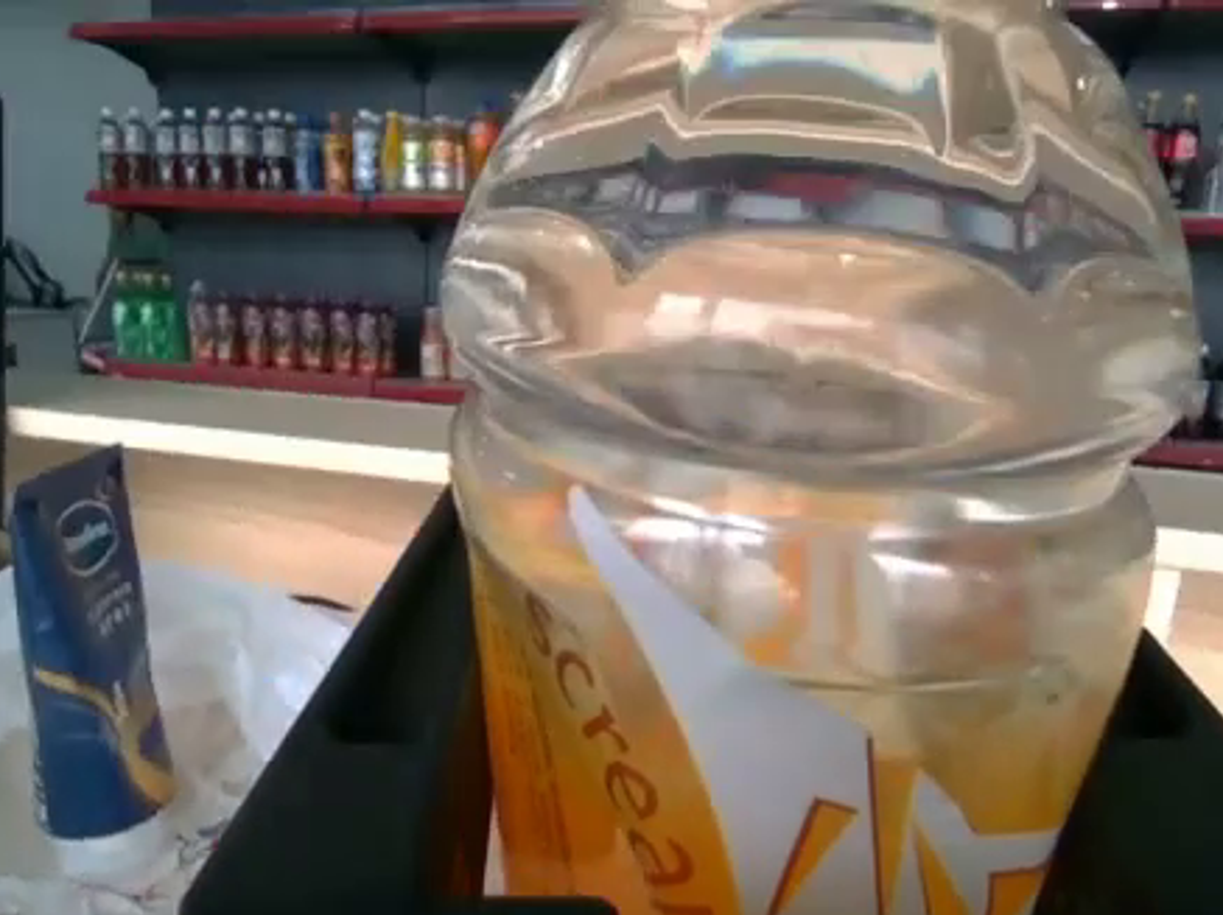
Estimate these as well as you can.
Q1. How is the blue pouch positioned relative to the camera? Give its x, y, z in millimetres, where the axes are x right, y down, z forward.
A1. (-245, 118, 400)

